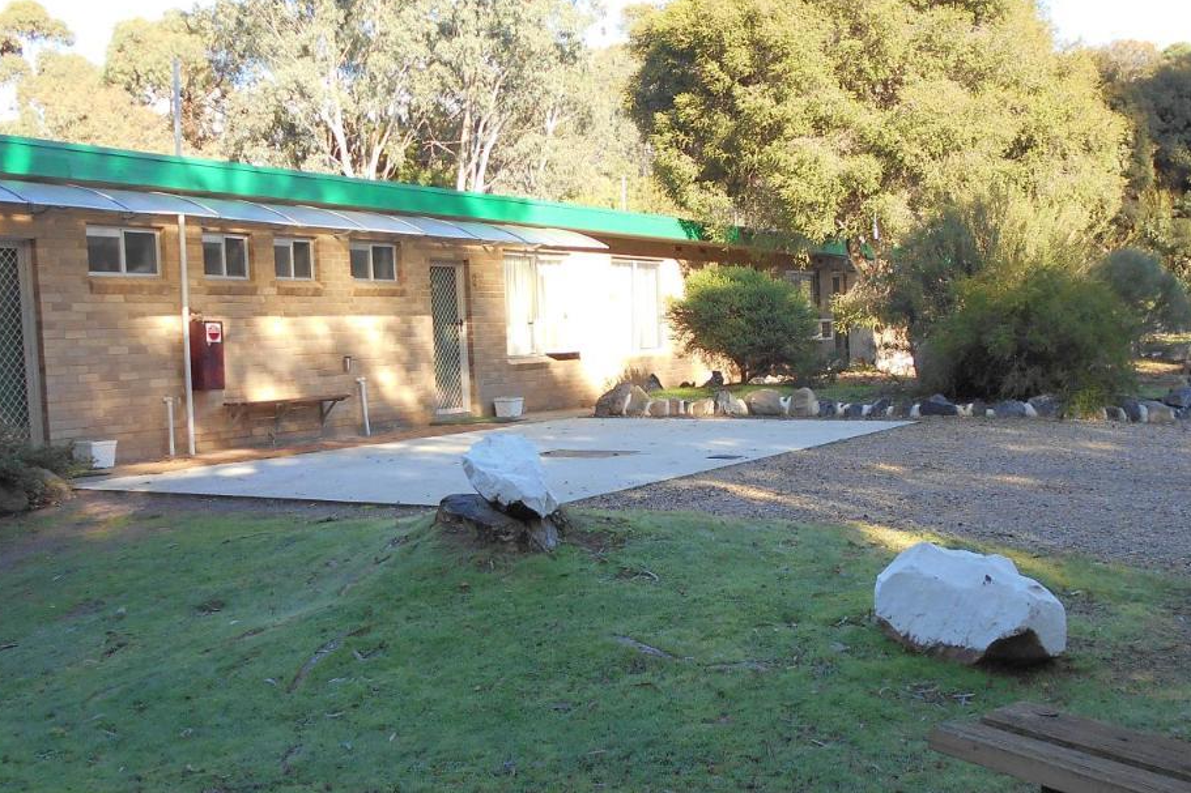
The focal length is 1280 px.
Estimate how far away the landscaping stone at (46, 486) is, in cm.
1010.9
